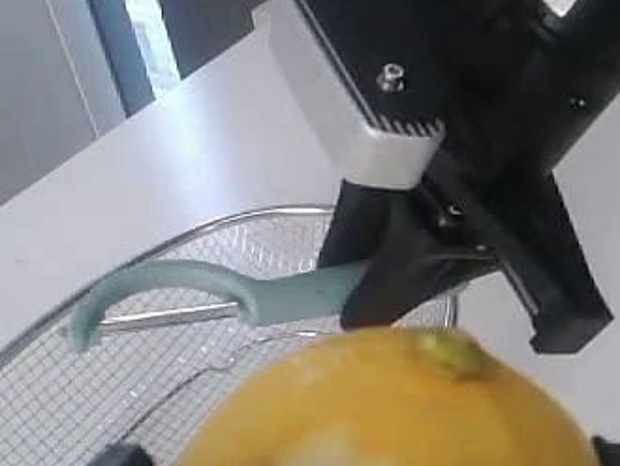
Input: So which is further, point column 433, row 350 or point column 190, row 215?
Output: point column 190, row 215
Input: Does point column 155, row 425 appear deeper in the image than point column 545, row 175?
Output: yes
Input: camera to point column 230, row 29 distance pls
Output: 129.7 centimetres
Input: depth of point column 581, row 215 relative to point column 68, row 359, how much more
Output: 10.1 centimetres
